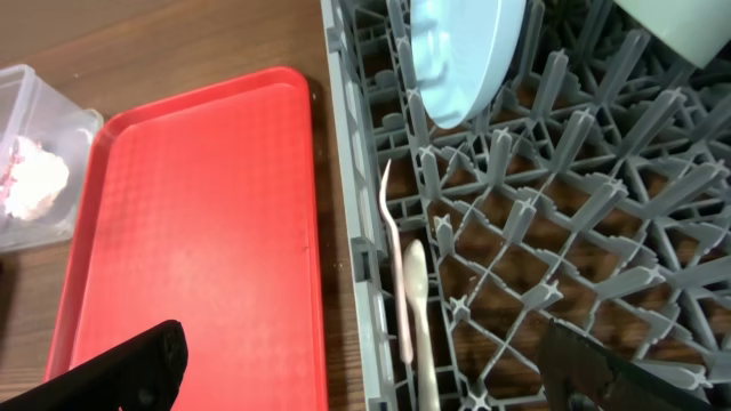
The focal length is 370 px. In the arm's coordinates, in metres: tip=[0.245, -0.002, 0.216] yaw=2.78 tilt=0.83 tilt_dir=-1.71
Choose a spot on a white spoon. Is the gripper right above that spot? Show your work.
White spoon: at (415, 257)
Going straight down, the gripper lands at: (424, 347)
Error right in the picture: about -0.003 m
Error up in the picture: about 0.066 m
Picture right, in the arm's axes = (cos(yaw), sin(yaw)) = (cos(2.78), sin(2.78)) = (-0.935, 0.354)
Picture up, in the arm's axes = (-sin(yaw), cos(yaw)) = (-0.354, -0.935)
Move = error right * picture right + error up * picture up = -0.003 * (-0.935, 0.354) + 0.066 * (-0.354, -0.935) = (-0.021, -0.063) m
Goal = tip + move = (0.245, -0.002) + (-0.021, -0.063) = (0.224, -0.065) m
Distance to move = sqrt((-0.021)^2 + (-0.063)^2) = 0.066 m
Lined up (within 0.02 m)? 0.066 >= 0.02, so no
